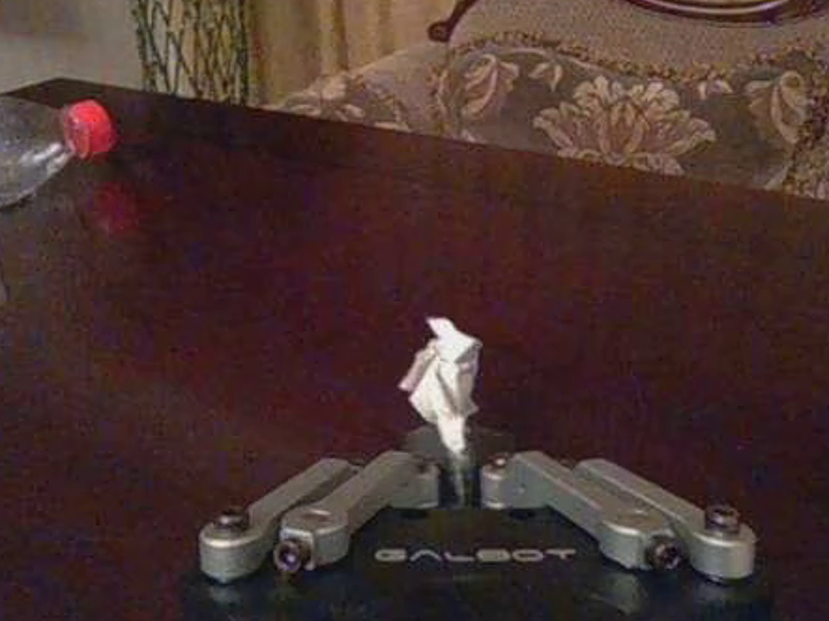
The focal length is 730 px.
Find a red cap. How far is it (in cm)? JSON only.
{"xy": [88, 122], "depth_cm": 44.9}
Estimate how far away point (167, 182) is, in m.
0.44
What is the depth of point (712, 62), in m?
1.33
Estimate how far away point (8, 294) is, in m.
0.33
